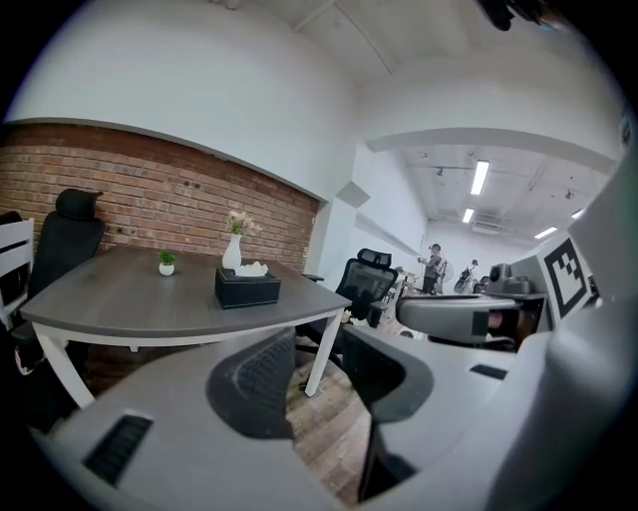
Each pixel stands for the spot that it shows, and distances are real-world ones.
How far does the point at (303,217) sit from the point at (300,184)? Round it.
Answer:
13 inches.
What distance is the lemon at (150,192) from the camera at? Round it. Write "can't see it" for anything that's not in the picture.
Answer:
can't see it
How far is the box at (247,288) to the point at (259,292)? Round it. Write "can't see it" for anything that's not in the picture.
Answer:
2 inches.
